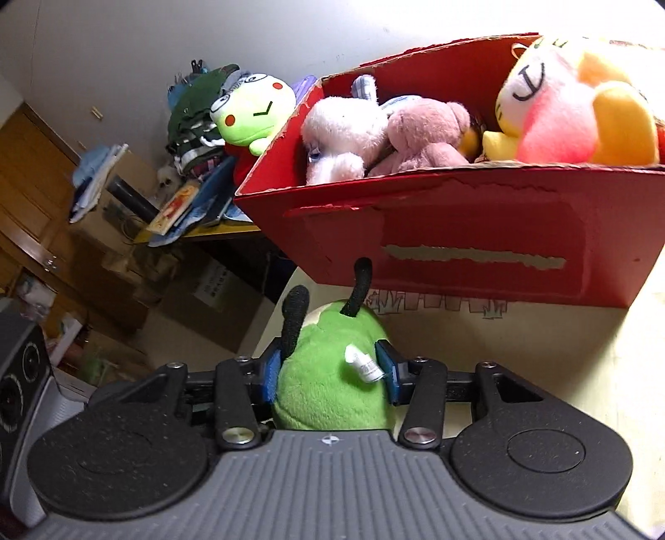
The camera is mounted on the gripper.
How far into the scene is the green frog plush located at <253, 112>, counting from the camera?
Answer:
around 43.3 cm
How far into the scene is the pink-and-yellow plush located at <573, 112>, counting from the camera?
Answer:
around 11.8 cm
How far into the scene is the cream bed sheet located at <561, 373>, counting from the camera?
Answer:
around 16.2 cm
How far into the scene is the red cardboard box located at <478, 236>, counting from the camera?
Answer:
around 16.4 cm
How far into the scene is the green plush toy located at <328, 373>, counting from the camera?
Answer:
around 11.2 cm
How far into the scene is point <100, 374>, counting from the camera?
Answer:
around 150.4 cm
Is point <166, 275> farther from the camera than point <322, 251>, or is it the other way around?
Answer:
point <166, 275>
